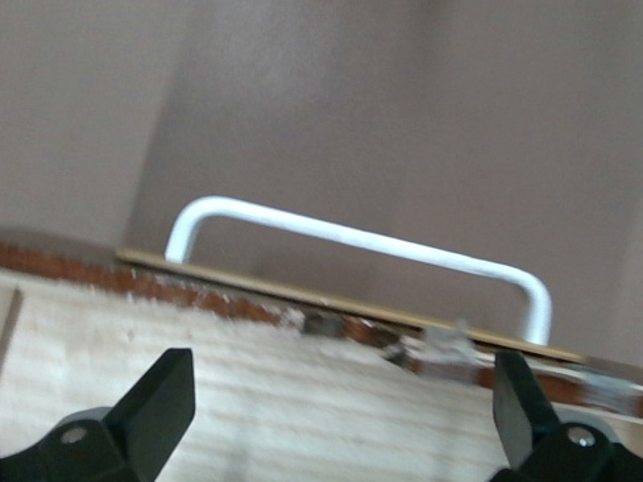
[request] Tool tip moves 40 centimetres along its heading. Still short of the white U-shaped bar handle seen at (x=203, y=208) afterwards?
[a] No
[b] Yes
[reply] [a]
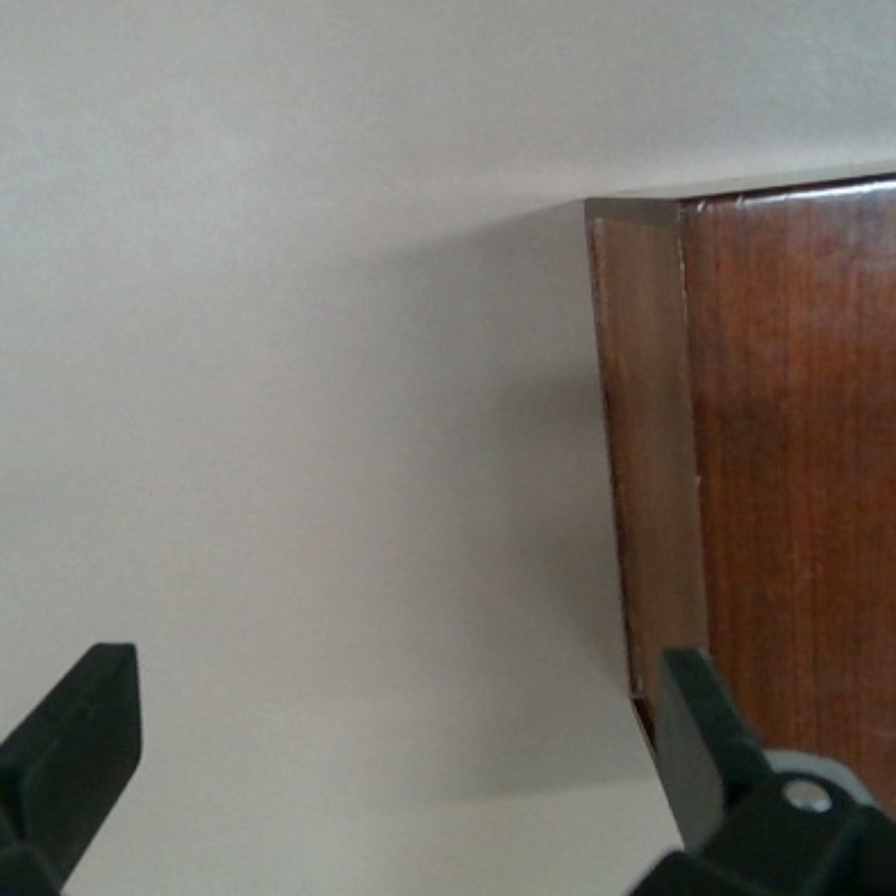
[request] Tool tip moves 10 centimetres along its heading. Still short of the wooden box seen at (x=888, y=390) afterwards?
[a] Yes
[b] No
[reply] [a]
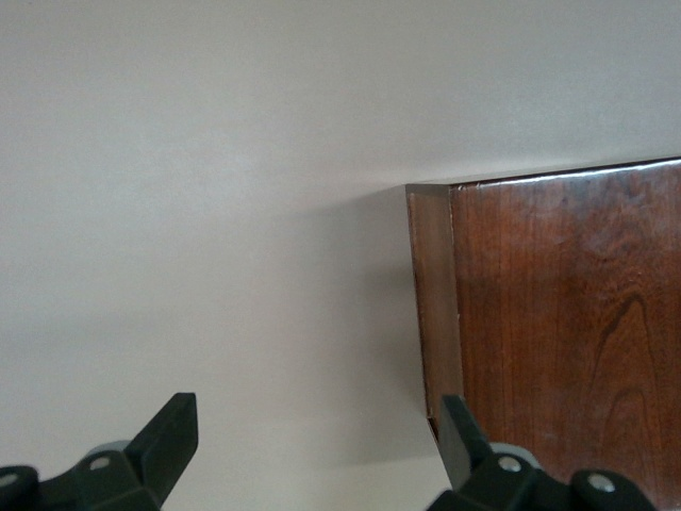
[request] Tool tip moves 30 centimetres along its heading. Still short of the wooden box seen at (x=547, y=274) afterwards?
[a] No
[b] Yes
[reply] [a]
